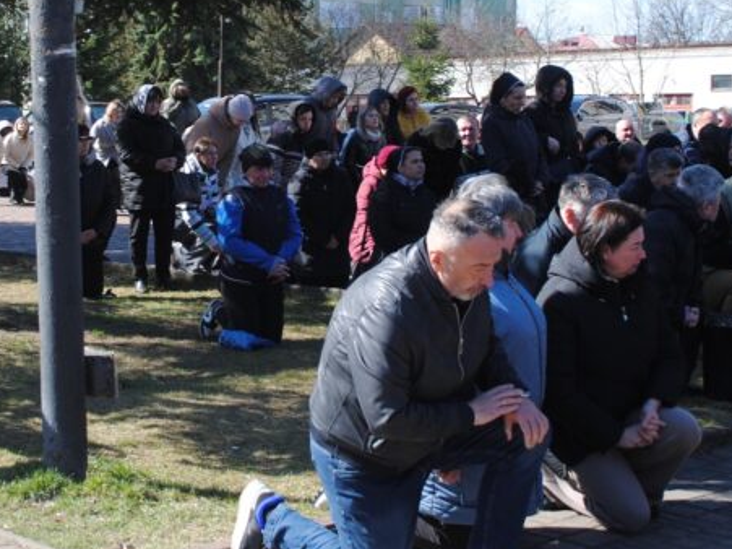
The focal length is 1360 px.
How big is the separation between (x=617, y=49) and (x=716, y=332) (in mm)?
52927

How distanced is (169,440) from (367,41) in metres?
43.7

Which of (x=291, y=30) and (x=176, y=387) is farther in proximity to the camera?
(x=291, y=30)

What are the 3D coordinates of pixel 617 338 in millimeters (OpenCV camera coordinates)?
(1125, 282, 6385)

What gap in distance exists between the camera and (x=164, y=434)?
7.95 metres

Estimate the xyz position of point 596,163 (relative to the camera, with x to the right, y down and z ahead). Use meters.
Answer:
(2.05, -1.01, 12.53)

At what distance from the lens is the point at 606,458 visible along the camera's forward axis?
6.52 m

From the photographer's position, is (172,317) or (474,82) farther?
(474,82)

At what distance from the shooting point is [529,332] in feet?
19.5

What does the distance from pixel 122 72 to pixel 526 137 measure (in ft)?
99.4

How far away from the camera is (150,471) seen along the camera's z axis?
7162mm

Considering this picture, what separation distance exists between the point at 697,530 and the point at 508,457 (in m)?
1.59

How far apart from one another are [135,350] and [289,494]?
3672 mm

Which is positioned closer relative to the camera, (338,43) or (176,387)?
(176,387)

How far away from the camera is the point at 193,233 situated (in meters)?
13.0

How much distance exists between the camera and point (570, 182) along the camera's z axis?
23.1 ft

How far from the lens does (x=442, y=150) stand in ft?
36.2

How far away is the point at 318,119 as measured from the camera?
1343 centimetres

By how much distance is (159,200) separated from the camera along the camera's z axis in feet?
41.0

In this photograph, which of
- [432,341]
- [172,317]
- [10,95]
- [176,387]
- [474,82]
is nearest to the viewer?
[432,341]

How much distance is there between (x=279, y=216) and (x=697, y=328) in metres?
3.09

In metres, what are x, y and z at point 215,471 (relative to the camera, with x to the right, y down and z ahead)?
(-0.80, 1.05, 7.28)

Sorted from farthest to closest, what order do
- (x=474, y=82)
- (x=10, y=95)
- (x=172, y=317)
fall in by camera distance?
(x=474, y=82)
(x=10, y=95)
(x=172, y=317)
